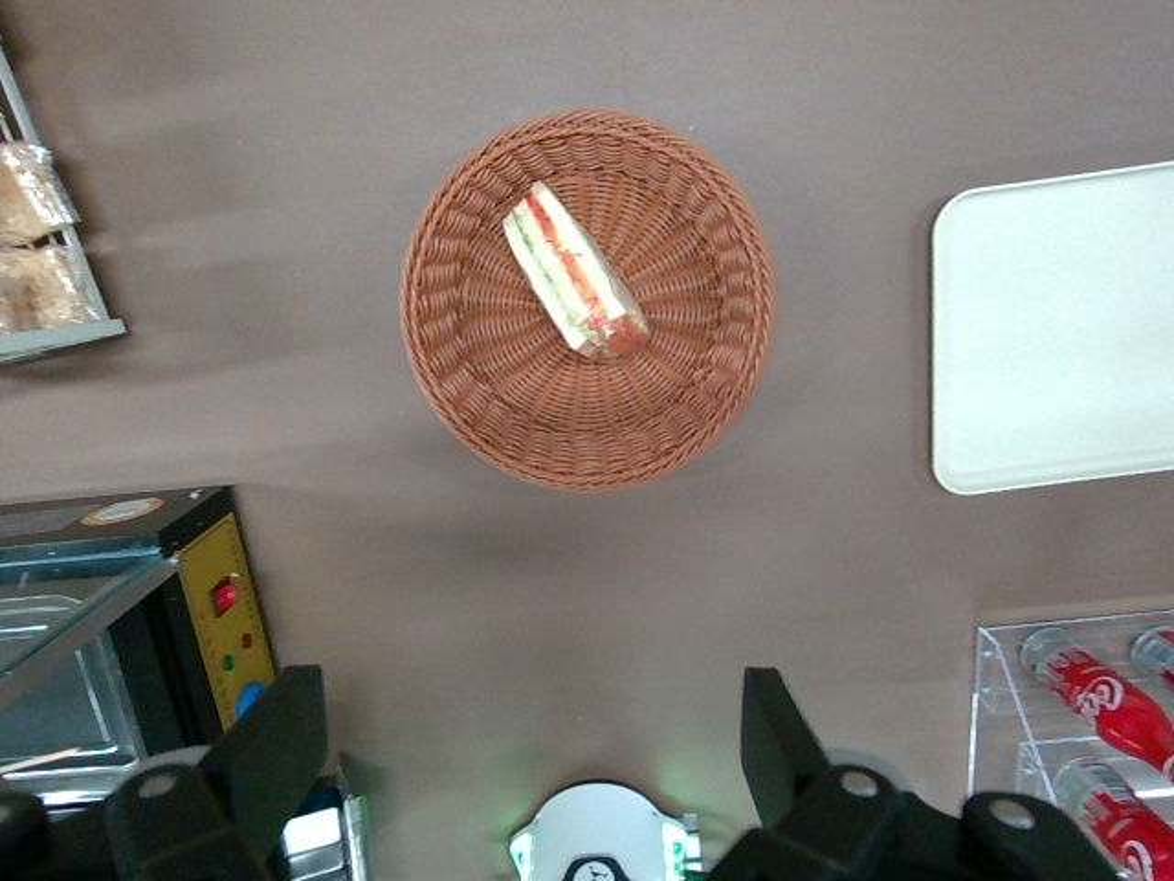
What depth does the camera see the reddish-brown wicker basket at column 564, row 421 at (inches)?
approx. 24.6 inches
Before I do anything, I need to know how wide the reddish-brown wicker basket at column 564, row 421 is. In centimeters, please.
approx. 28.8 centimeters
